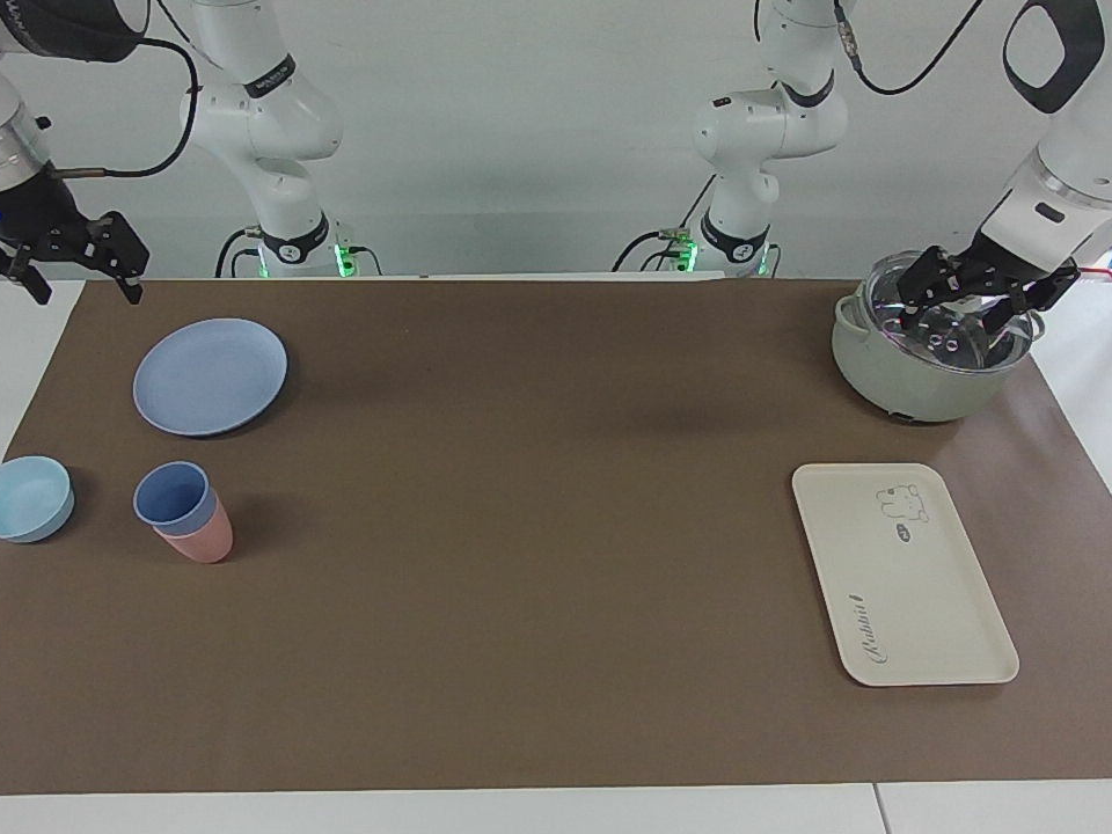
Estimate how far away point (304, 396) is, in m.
1.09
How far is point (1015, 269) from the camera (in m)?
0.63
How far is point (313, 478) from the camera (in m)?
1.01
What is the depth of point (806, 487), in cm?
100.0
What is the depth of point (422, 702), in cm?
83.5
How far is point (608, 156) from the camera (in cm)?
177.6
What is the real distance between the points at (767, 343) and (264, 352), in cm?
81.1
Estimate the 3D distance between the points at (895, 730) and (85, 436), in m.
1.14
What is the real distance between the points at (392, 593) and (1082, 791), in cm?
82.3
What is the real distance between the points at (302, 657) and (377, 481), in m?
0.25
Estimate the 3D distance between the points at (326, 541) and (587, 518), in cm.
35.5
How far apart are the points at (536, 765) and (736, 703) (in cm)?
24.6
